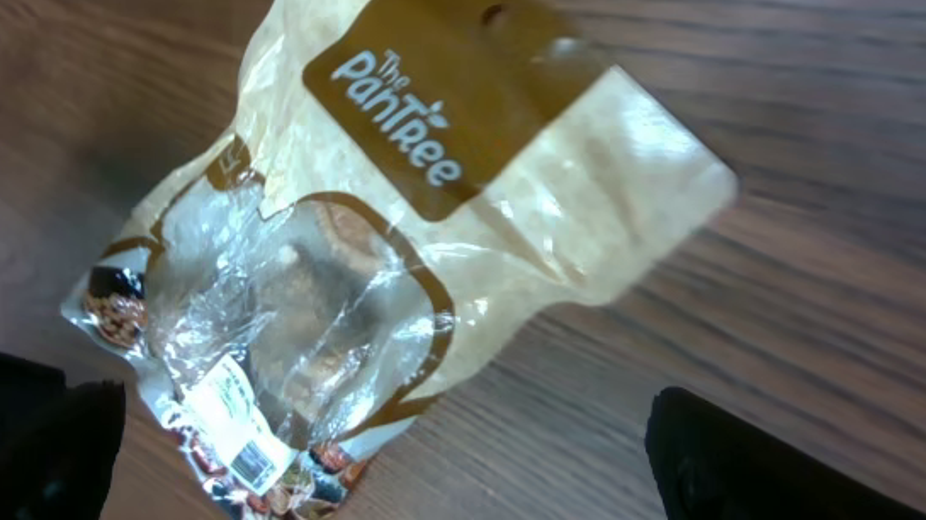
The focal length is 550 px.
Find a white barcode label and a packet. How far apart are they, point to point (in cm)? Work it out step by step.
White barcode label: at (259, 457), depth ~ 20.6 cm
Packet: at (447, 182), depth ~ 15.8 cm
Difference across the image ~ 12.0 cm
Depth difference = 20.6 - 15.8 = 4.8 cm
Straight-line distance = sqrt(difference across the image**2 + depth difference**2) = sqrt(12.0**2 + 4.8**2) = 12.9 cm
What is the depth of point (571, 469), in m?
0.168
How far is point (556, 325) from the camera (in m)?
0.166
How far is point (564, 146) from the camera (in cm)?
15.1
